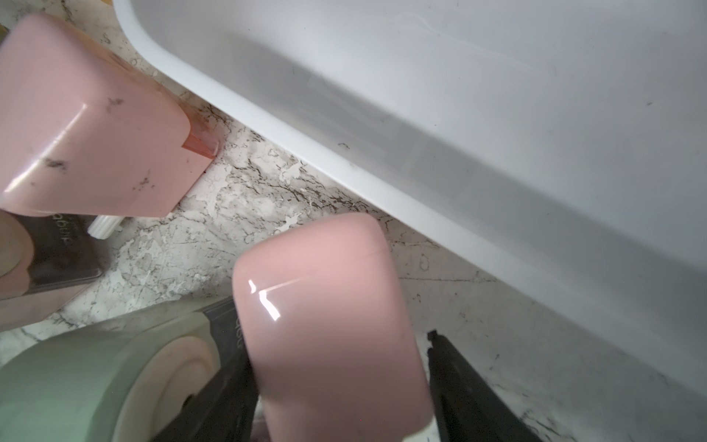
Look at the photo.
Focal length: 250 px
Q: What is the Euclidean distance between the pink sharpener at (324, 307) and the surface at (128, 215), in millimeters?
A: 135 millimeters.
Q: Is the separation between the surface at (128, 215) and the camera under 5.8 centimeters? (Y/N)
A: N.
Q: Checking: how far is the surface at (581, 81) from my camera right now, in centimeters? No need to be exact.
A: 14 centimeters.
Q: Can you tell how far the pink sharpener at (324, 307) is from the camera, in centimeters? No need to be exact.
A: 7 centimeters.
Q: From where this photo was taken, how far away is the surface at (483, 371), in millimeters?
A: 138 millimeters.
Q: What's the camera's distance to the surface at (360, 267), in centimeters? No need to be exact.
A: 7 centimeters.
